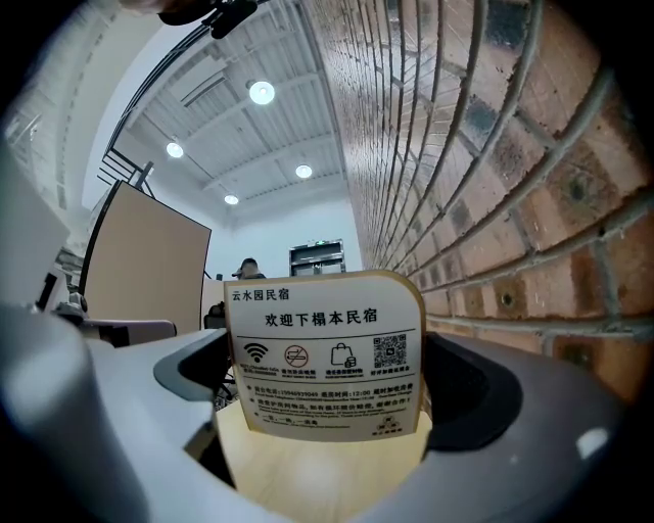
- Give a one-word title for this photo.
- Sign
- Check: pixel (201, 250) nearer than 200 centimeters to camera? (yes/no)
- yes
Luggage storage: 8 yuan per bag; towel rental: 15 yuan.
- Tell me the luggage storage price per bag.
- 8 yuan
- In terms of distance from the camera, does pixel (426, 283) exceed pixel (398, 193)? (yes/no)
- no
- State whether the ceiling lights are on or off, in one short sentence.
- The ceiling lights are on.
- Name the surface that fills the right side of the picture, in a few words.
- A brick wall
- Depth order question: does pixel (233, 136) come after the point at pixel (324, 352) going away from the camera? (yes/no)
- yes
